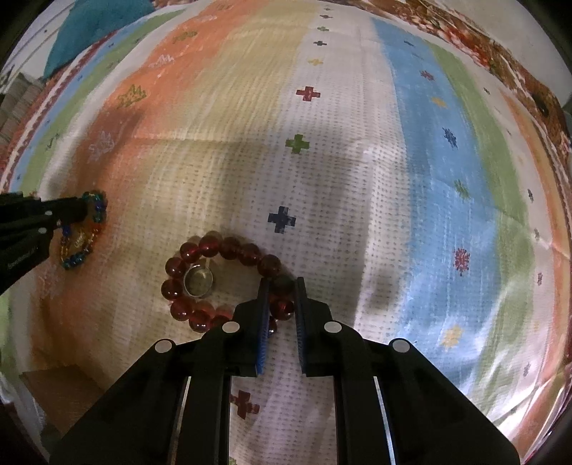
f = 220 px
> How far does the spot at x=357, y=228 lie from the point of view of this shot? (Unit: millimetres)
127 millimetres.
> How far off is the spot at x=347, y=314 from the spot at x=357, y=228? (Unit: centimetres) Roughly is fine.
5 centimetres.
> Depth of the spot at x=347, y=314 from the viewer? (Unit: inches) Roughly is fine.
4 inches.
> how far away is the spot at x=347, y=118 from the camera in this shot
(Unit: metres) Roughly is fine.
0.15 metres.
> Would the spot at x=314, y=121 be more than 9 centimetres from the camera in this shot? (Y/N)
Y.
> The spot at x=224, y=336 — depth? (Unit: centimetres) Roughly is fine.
7 centimetres.
